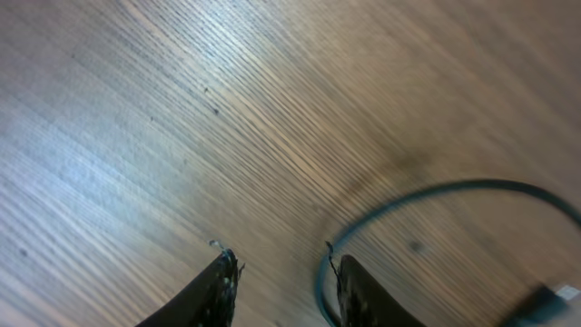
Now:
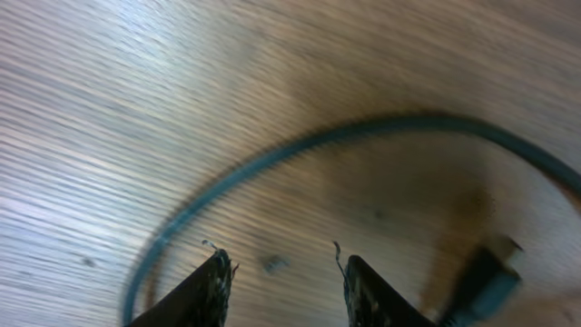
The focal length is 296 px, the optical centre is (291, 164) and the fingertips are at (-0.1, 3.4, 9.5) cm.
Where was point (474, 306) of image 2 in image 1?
[533, 314]
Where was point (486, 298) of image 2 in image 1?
[543, 310]
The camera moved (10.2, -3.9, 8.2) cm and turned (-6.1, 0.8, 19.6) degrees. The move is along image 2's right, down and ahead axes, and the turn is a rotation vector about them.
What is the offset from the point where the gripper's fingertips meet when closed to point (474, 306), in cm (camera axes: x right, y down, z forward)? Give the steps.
Same point in image 1: (533, 314)
Lens distortion: small
With the camera's turn undone = (533, 314) rotated by (6.1, -0.8, -19.6) degrees = (548, 192)
Disparity in y = 192 - 306 = -114 px
Pixels from centre = 192 - 164 = 28 px
Depth = (focal length * move down - pixels from centre * move ahead) / disparity = (296 * (-3.9) - 28 * 8.2) / (-114) = (-1154.4 - 229.6) / (-114) = -1384 / (-114) = 12.1 cm
Right of the camera ≈ 7.6 cm
Down from the camera ≈ 5.9 cm
From the fingertips = (right, down, depth) - fingertips = (7.6, 5.9, 12.1) - (-0.1, 3.4, 9.5) = (7.7, 2.5, 2.6) cm
Between the fingers? no
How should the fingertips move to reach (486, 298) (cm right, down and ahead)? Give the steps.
Same point in image 1: (543, 310)
Lens distortion: small
With the camera's turn undone = (543, 310) rotated by (6.1, -0.8, -19.6) degrees = (556, 185)
Disparity in y = 185 - 298 = -113 px
Pixels from centre = 185 - 164 = 21 px
Depth = (focal length * move down - pixels from centre * move ahead) / disparity = (296 * (-3.9) - 21 * 8.2) / (-113) = (-1154.4 - 172.2) / (-113) = -1326.6 / (-113) = 11.7 cm
Right of the camera = (x - centre x) * depth / focal length = (486 - 291) * 11.7 / 296 = 7.7 cm
Down from the camera = (y - centre y) * depth / focal length = (298 - 164) * 11.7 / 296 = 5.3 cm
From the fingertips = (right, down, depth) - fingertips = (7.7, 5.3, 11.7) - (-0.1, 3.4, 9.5) = (7.8, 1.9, 2.2) cm
Between the fingers? no
